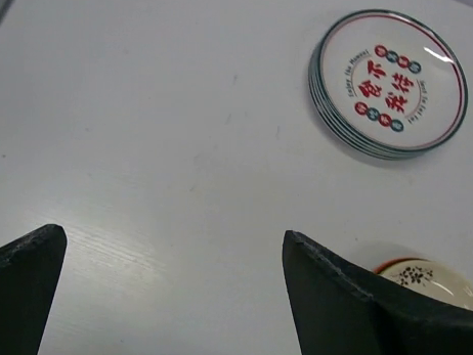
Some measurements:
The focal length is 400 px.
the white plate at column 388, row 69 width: 20 centimetres
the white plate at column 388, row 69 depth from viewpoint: 51 centimetres
